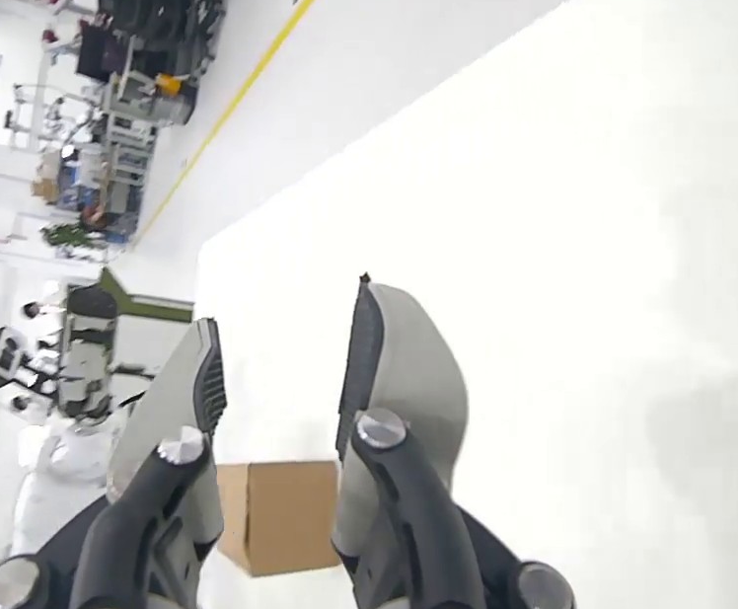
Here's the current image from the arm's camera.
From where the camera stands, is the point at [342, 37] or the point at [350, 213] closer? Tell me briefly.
Looks like the point at [350, 213].
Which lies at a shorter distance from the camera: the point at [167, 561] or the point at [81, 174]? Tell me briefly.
The point at [167, 561].
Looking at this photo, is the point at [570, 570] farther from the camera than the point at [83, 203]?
no
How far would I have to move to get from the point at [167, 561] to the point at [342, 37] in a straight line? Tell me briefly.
About 1935 millimetres, straight-line.
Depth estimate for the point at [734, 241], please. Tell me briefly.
About 180 millimetres from the camera.
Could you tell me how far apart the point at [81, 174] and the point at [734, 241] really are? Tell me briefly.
Roughly 4859 millimetres.
